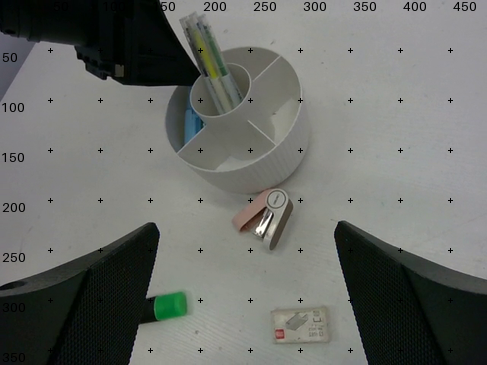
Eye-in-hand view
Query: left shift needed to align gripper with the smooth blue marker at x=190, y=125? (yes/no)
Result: yes
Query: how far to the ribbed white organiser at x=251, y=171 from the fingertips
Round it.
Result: about 14 cm
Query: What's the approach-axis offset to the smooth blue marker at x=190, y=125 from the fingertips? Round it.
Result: about 17 cm
